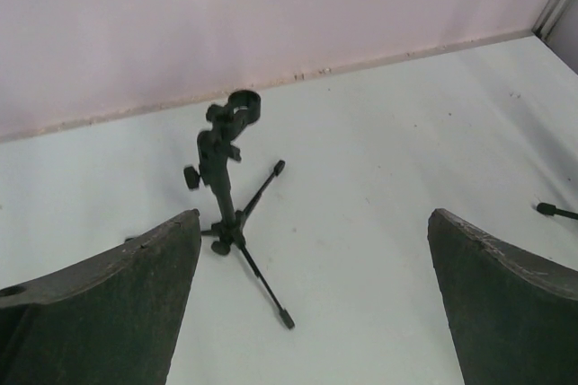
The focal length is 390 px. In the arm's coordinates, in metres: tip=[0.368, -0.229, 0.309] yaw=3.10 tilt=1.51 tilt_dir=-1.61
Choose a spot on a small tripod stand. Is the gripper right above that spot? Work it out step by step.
Small tripod stand: pixel (229, 118)
Where the gripper would land: (297, 364)
Error right in the image ≈ -0.067 m
Error up in the image ≈ 0.156 m
Image right, in the arm's axes = (cos(yaw), sin(yaw)) = (cos(3.10), sin(3.10)) = (-0.999, 0.042)
Image up, in the arm's axes = (-sin(yaw), cos(yaw)) = (-0.042, -0.999)
Move = error right × image right + error up × image up = -0.067 × (-0.999, 0.042) + 0.156 × (-0.042, -0.999) = (0.060, -0.159) m
Target = tip + move = (0.368, -0.229) + (0.060, -0.159) = (0.428, -0.388) m
Distance to move = √(0.060² + (-0.159)²) = 0.170 m
Lined up (within 0.02 m)? 0.170 ≥ 0.02, so no
